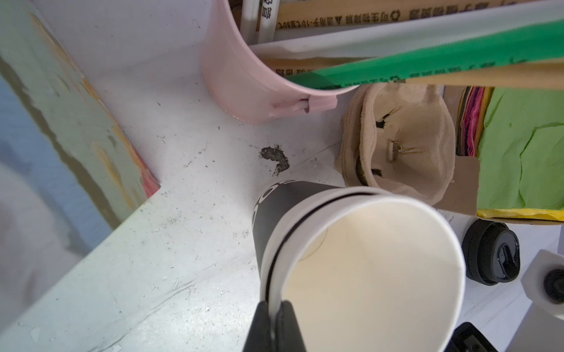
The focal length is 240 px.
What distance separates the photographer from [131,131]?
18.7 centimetres

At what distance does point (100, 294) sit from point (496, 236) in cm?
46.3

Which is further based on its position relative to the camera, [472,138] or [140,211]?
[472,138]

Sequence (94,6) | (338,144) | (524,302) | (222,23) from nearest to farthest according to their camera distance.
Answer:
(222,23) < (94,6) < (338,144) < (524,302)

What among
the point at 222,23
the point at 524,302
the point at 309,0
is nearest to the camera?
the point at 222,23

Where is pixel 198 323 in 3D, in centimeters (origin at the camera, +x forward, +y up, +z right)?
(21.7, -12.7, -7.7)

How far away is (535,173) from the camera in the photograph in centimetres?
32.7

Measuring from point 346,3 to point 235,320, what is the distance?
250 millimetres

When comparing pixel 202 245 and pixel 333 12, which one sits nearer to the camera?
pixel 333 12

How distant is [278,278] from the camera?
0.09m

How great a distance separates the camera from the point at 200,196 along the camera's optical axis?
8.28 inches

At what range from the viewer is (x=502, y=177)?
0.971 ft

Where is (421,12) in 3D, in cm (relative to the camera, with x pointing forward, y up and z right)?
(10.0, 6.2, 5.7)

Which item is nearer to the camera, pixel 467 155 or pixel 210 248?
pixel 210 248

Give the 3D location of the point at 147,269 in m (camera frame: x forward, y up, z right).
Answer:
(0.198, -0.073, -0.114)

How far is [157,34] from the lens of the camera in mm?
190

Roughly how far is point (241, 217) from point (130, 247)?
9.4cm

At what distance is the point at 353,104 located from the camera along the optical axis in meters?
0.20

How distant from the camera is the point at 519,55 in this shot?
7.5cm

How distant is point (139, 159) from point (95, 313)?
0.12 metres

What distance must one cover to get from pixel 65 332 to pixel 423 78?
0.28 m

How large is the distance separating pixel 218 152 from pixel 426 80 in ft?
0.53

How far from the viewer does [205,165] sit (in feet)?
0.69
